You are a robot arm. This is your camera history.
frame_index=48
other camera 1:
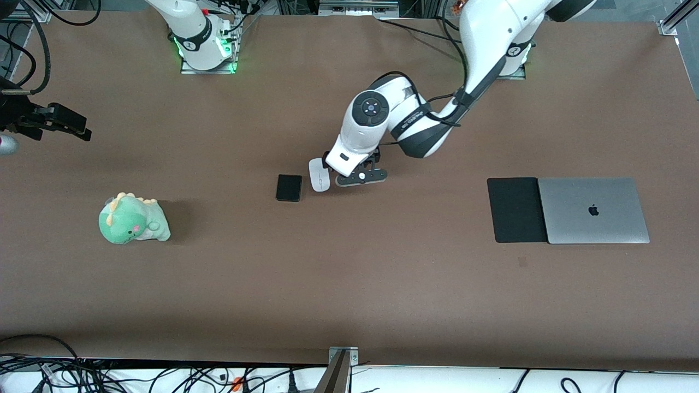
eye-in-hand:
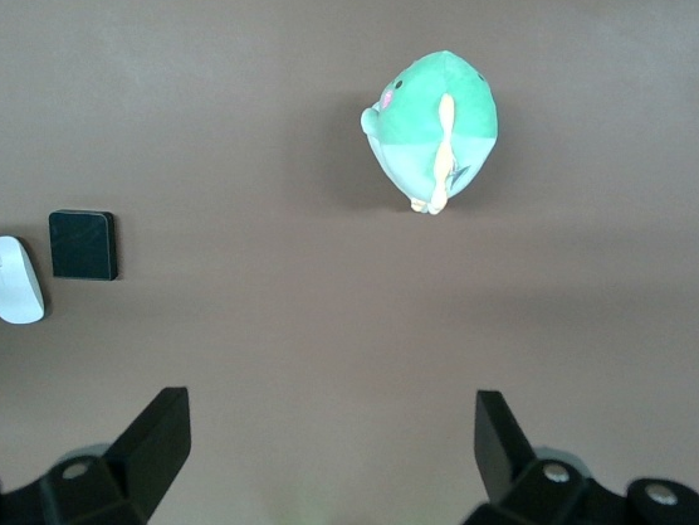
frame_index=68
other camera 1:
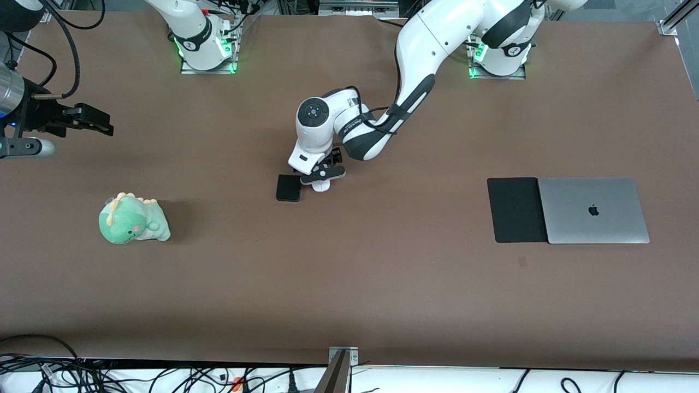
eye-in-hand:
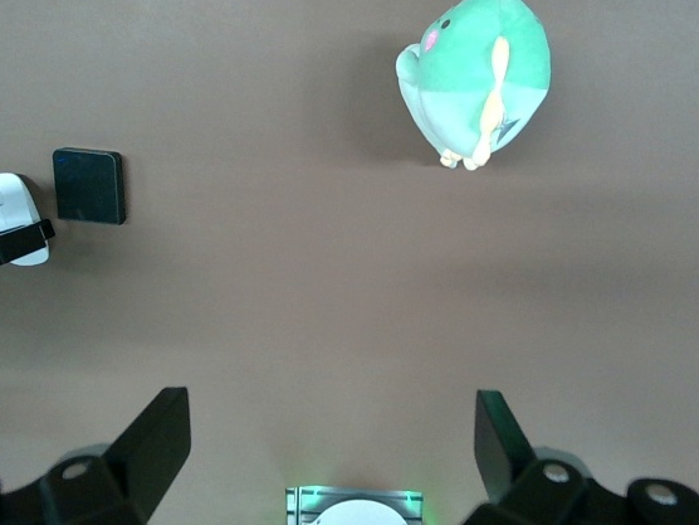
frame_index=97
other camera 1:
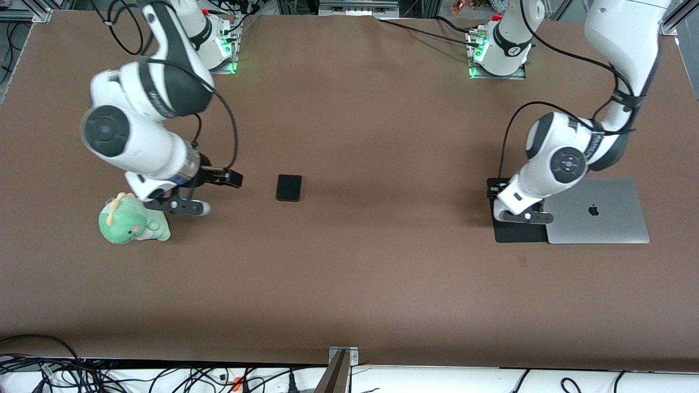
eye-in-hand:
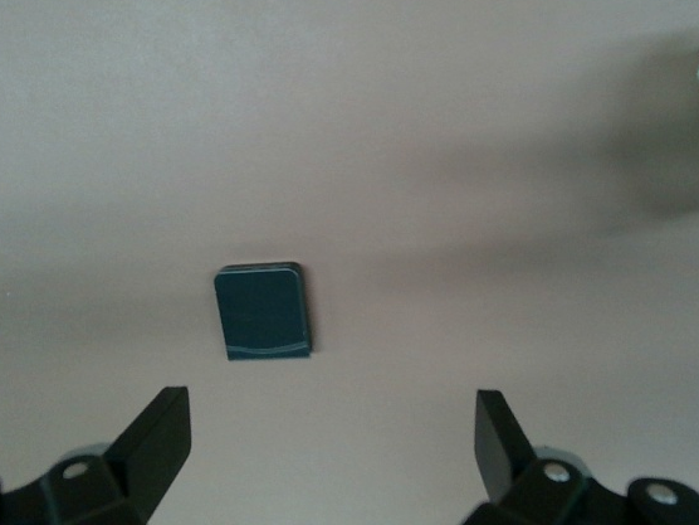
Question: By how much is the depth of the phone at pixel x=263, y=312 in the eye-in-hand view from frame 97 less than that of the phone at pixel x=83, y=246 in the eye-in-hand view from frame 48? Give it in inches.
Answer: 7.0 inches.

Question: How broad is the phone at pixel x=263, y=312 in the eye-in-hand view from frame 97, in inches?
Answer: 2.9 inches.

